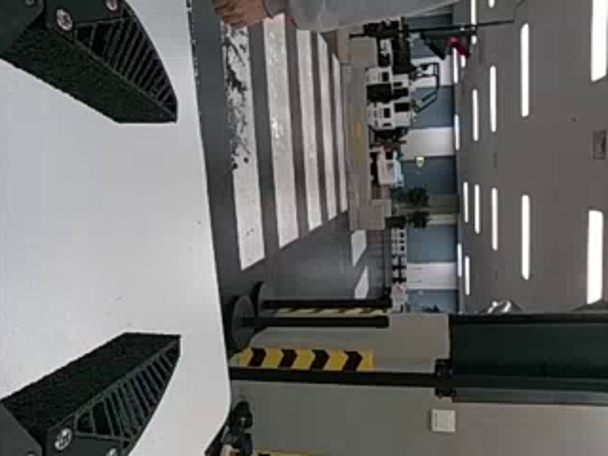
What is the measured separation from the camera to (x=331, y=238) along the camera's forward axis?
5215mm

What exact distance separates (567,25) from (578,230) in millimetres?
2166

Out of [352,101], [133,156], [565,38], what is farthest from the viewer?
[352,101]

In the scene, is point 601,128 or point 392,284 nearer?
point 601,128

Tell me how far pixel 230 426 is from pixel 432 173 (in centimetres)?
996.4

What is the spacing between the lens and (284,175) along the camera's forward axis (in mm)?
3436

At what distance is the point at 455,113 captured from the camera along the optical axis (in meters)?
10.768

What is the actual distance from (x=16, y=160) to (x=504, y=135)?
7.953m

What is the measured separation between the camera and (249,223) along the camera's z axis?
2699 mm

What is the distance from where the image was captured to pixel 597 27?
3378mm

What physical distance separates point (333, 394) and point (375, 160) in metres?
7.164

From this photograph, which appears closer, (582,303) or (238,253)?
(238,253)

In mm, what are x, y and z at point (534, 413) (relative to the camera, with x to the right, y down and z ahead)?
(1200, 965, 2063)

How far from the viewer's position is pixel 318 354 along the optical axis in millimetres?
2350

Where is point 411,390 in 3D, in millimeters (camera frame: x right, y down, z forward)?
(592, 896, 2238)

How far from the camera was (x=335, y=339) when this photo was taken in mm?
2634

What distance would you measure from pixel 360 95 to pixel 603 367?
6581mm

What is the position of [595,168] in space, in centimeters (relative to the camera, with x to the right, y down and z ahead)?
(265.3, -54.6, 357.0)

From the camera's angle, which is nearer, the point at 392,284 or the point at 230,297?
the point at 230,297

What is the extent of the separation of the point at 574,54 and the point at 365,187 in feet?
12.525

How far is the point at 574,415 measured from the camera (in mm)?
2016

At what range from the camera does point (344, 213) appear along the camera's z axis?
621.2cm

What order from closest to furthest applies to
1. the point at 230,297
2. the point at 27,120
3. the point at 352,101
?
1. the point at 27,120
2. the point at 230,297
3. the point at 352,101
